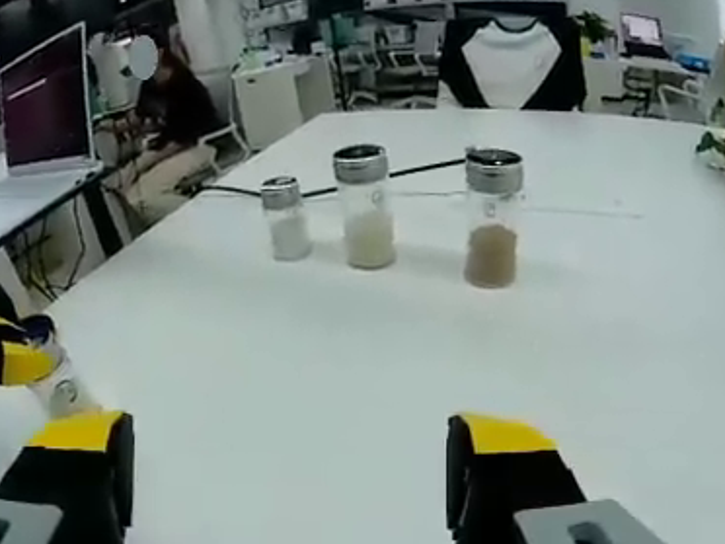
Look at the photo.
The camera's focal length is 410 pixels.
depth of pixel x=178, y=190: 195.2 centimetres
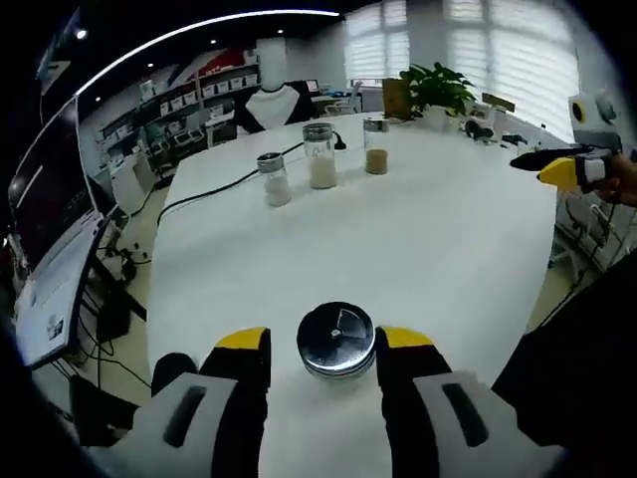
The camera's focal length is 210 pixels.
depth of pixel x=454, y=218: 30.6 centimetres
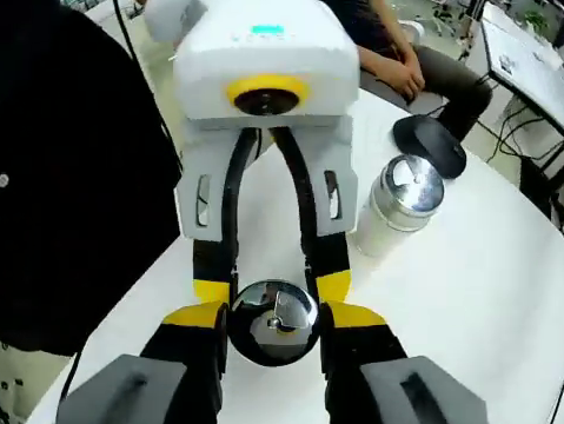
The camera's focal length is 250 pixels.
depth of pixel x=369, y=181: 23.9 centimetres
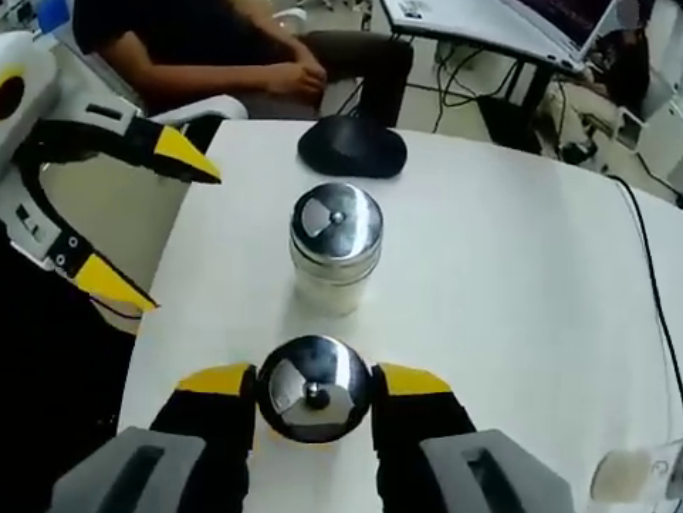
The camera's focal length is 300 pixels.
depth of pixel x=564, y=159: 143.7 centimetres
